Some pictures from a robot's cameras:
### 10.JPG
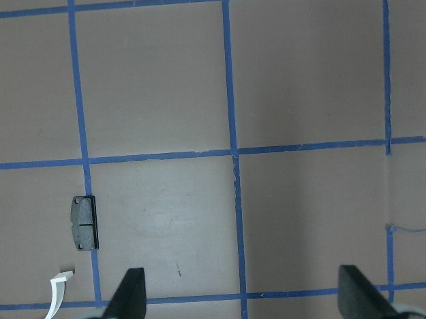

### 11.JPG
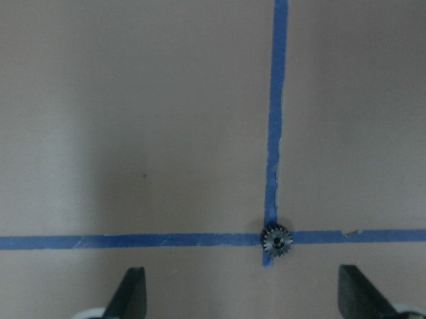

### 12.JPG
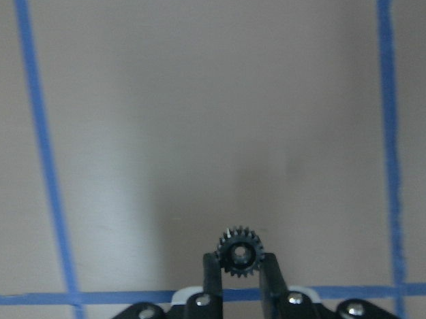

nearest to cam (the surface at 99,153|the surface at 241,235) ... The surface at 241,235.
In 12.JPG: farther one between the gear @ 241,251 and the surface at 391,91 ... The surface at 391,91.
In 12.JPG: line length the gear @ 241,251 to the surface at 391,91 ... 6 in.
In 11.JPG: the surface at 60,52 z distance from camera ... 9 in.
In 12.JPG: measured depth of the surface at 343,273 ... 10 in.
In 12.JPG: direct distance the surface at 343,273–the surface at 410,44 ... 7 in.
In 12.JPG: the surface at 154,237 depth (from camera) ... 10 in.
